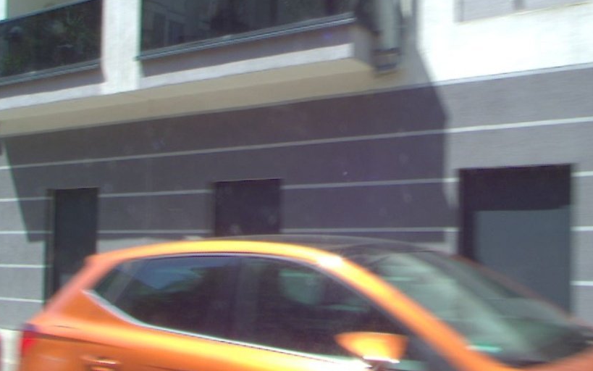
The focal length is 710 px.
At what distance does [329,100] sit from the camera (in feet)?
27.3

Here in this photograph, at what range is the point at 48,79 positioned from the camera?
10521 millimetres

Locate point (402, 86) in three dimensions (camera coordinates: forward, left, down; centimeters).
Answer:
(780, -118, -104)

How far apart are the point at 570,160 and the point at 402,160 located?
180cm

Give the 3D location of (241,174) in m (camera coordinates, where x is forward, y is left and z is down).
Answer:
(9.05, 0.68, -0.13)

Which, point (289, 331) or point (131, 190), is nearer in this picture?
point (289, 331)

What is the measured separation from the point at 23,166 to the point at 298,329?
327 inches

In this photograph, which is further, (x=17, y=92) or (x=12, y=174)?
(x=12, y=174)

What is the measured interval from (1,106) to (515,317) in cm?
973

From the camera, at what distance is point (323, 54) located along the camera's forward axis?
7770mm

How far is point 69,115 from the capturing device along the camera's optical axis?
11.1 meters

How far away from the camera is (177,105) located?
9.77m

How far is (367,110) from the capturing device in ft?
26.3

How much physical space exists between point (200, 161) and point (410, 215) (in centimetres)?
317

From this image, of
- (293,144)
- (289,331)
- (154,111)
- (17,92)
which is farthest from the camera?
(17,92)

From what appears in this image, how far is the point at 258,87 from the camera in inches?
355

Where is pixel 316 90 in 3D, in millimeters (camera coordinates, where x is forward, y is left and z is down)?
(8498, -246, -1071)

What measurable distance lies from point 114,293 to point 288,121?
5.25 meters

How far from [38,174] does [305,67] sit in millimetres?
5447

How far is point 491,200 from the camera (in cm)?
721

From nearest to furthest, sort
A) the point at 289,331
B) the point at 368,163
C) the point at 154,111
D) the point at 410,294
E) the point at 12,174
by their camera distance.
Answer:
1. the point at 410,294
2. the point at 289,331
3. the point at 368,163
4. the point at 154,111
5. the point at 12,174

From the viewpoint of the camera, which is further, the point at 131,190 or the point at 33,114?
the point at 33,114

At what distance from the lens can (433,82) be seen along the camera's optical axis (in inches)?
300
